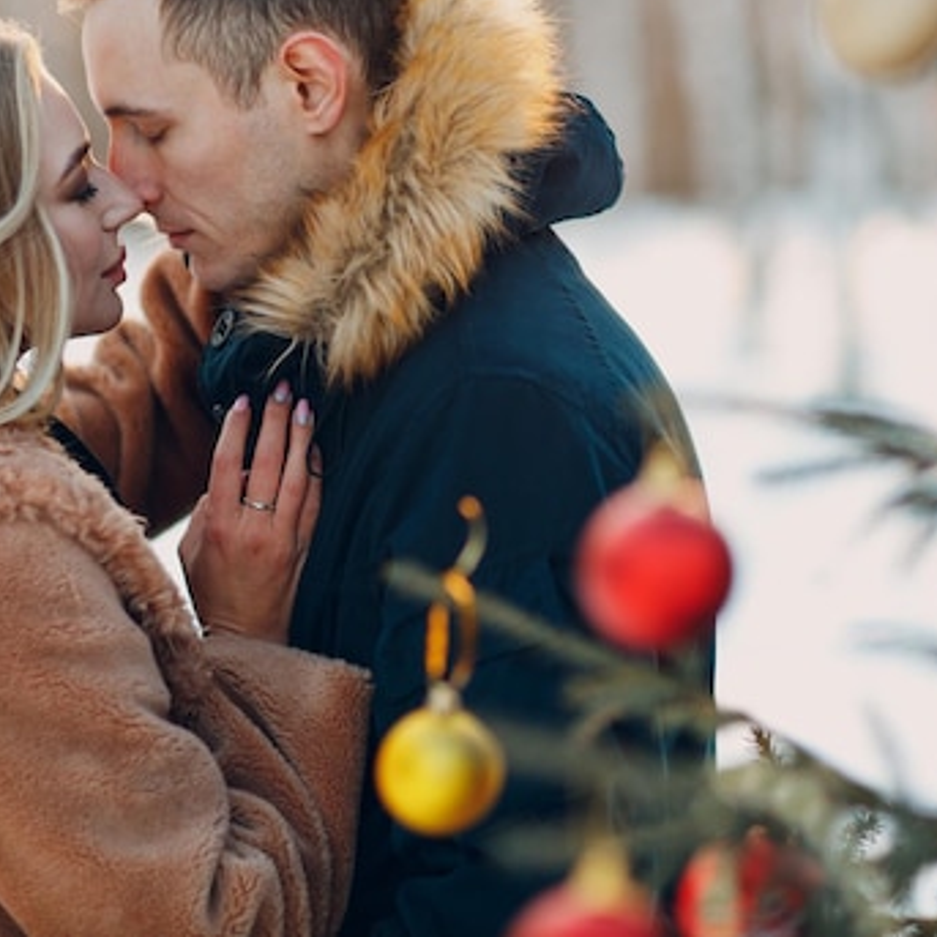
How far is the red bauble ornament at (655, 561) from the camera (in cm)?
162.9
